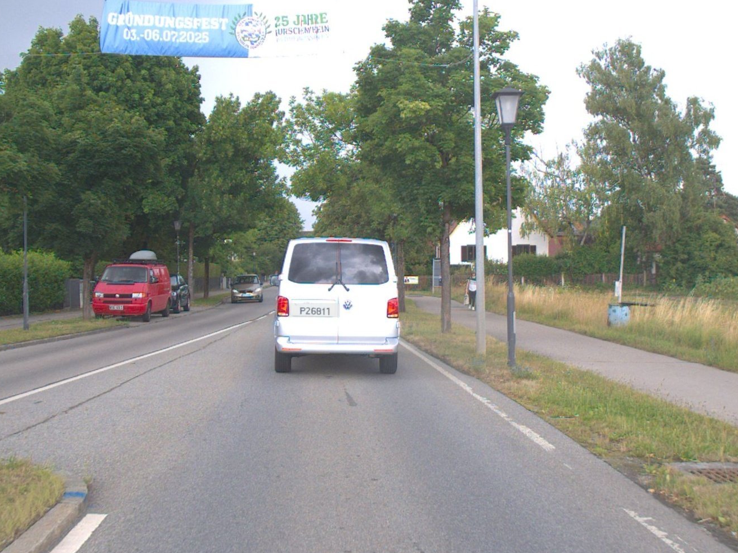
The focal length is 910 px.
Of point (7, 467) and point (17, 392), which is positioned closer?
point (7, 467)

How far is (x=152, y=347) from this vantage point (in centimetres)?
1880

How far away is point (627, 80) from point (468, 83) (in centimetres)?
4709

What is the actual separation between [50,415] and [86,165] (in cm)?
1658

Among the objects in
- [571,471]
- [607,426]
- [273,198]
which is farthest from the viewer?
[273,198]

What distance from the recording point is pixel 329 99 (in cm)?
3161

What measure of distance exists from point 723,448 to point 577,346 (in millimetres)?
12256

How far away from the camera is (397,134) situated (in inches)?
881

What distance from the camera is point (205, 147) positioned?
44682 mm

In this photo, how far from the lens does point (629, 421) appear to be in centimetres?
905

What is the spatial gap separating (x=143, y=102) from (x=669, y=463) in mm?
38282

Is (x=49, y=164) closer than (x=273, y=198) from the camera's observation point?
Yes

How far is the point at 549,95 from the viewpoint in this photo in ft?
72.6

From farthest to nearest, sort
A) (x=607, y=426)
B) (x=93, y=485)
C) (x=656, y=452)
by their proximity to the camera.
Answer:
(x=607, y=426) > (x=656, y=452) > (x=93, y=485)

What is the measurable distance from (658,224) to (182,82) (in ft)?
112

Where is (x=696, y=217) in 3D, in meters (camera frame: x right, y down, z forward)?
(23.38, -3.97, 65.17)

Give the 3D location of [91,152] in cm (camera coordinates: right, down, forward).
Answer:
(-761, -324, 2478)

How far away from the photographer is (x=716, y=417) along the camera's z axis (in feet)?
31.4

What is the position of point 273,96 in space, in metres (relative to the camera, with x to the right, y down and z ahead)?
(-4.76, -8.55, 45.18)

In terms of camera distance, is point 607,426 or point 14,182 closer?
point 607,426

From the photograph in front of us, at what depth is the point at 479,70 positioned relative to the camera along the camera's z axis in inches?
810

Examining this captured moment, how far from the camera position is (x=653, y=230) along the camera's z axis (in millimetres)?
61654

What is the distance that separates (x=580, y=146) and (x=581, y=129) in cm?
605
